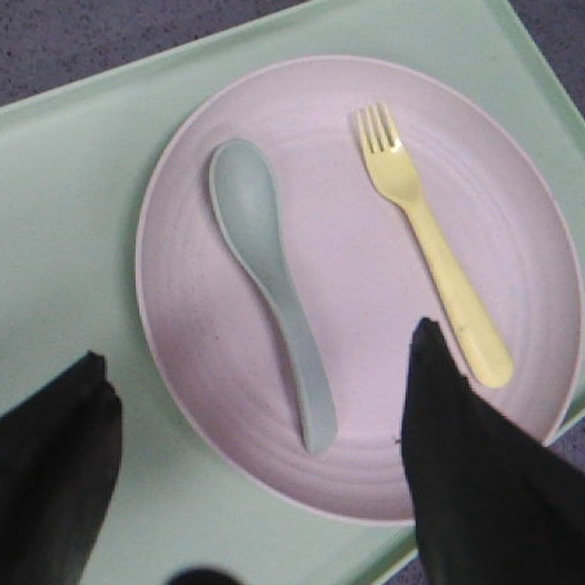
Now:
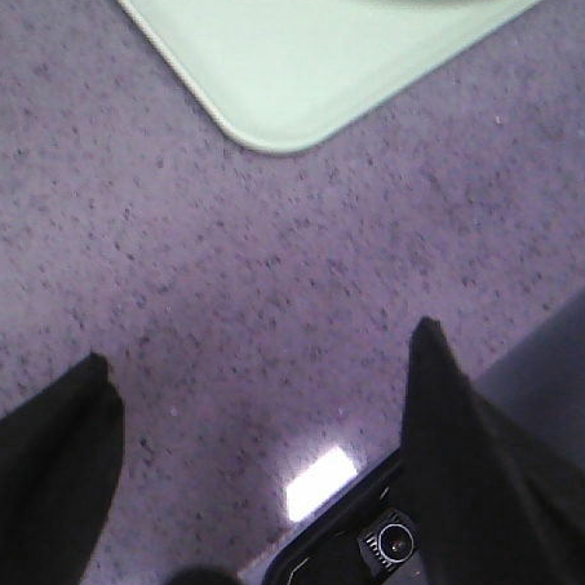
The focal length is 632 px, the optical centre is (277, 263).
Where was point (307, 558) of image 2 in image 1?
out of view
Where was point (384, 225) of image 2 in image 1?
out of view
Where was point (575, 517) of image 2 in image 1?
on the gripper
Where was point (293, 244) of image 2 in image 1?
out of view
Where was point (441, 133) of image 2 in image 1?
out of view
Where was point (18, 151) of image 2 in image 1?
out of view
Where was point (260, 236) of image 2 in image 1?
out of view
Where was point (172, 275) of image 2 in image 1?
out of view
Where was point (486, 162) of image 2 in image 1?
out of view
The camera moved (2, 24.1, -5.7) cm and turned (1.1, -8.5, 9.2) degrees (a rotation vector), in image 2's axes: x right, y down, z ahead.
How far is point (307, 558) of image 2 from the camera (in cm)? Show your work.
Match in image 1: out of view, so can't triangulate
Depth ≈ 23.9 cm
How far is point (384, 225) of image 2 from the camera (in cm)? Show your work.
Match in image 1: out of view, so can't triangulate
Depth ≈ 29.1 cm
